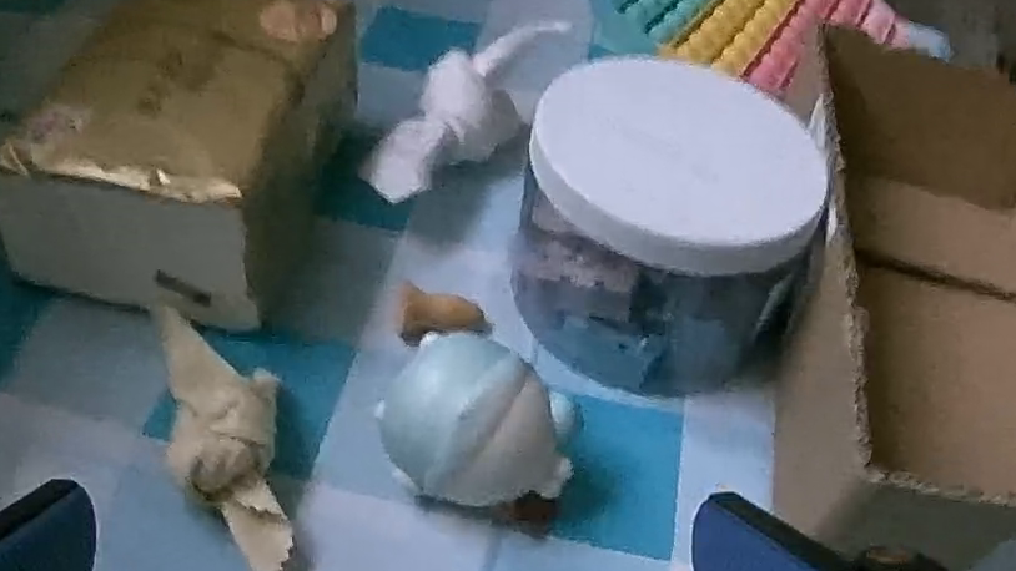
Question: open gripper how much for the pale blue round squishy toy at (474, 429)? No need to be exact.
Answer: approx. 5 cm

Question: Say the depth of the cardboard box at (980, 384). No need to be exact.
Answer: approx. 30 cm

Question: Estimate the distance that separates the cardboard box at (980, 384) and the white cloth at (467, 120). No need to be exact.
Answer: approx. 22 cm

